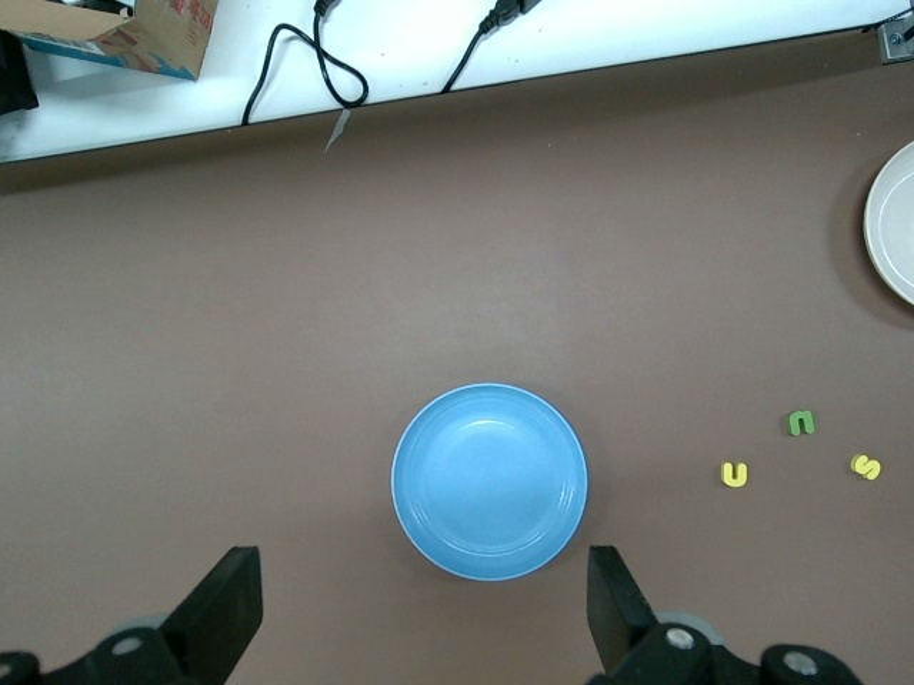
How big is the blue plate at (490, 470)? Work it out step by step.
Real span ≈ 19.8 cm
Opposite edges: (489, 384), (489, 580)
Apparent span = 580 - 384 = 196 px
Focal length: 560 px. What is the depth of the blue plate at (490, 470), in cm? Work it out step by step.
Distance from the camera = focal length · real span / apparent span = 560 · 19.8 / 196 = 56.6 cm
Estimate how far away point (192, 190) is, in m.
0.624
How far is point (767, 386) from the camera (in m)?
0.573
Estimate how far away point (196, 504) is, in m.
0.598
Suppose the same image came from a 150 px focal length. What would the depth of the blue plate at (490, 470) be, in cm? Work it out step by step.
Distance from the camera = focal length · real span / apparent span = 150 · 19.8 / 196 = 15.2 cm
